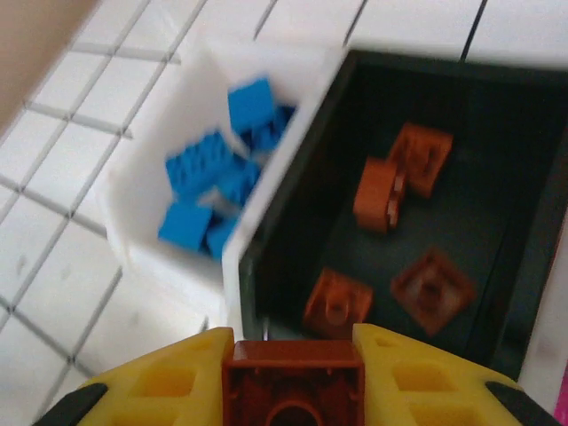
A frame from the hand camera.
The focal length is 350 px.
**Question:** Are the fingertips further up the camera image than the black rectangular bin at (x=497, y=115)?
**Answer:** no

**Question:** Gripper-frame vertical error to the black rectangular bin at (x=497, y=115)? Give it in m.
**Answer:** up 0.038 meters

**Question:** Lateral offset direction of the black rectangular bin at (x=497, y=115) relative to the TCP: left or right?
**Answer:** right

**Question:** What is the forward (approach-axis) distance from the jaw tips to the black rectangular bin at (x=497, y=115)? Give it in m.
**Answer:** 0.121 meters

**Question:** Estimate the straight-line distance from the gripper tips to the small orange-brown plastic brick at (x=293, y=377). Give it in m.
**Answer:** 0.016 meters

